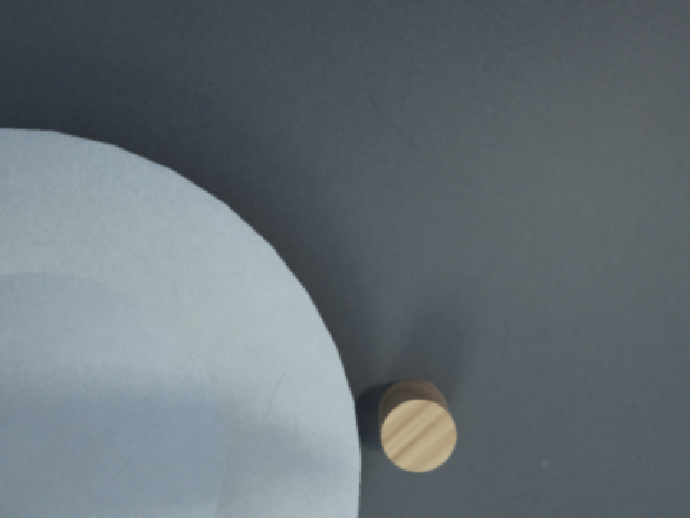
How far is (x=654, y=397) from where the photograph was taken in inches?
10.00

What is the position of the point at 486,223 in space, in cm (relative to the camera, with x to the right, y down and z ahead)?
(4.9, -1.2, 24.6)

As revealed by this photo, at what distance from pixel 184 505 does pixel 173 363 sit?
52 millimetres

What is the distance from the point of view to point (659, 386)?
0.253 m

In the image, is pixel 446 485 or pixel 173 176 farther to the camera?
pixel 446 485

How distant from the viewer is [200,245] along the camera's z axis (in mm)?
232

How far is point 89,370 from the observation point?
25.0 centimetres

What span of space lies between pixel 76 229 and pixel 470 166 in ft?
0.438

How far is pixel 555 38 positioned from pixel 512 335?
102 mm

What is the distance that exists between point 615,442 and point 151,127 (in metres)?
0.197

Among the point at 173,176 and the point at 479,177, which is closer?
the point at 173,176

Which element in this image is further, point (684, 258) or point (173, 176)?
point (684, 258)

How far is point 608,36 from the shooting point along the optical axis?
238mm

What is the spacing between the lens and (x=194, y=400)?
25.1cm

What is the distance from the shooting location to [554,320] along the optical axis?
250mm

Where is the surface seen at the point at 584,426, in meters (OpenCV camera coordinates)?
(0.086, 0.060, 0.255)

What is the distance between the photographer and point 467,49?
9.40 inches
